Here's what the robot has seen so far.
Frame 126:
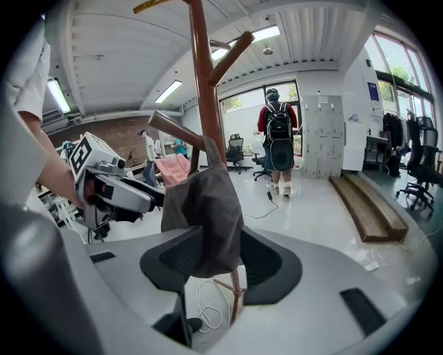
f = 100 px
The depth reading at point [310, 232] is 0.85 m.
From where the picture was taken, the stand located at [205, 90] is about 0.13 m away.
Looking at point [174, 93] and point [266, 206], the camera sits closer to point [266, 206].
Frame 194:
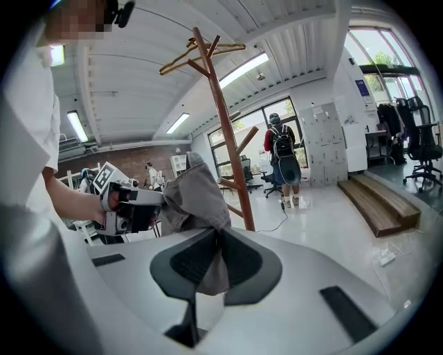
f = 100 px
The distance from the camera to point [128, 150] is 3.21 m.
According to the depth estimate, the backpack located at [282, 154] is 1.51 m from the camera.
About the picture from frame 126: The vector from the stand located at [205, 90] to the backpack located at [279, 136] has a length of 1.52 m.
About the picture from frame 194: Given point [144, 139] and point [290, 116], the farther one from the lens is point [144, 139].
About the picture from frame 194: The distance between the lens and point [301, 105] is 2.13 m.
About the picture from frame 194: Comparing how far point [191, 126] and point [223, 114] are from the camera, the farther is point [191, 126].
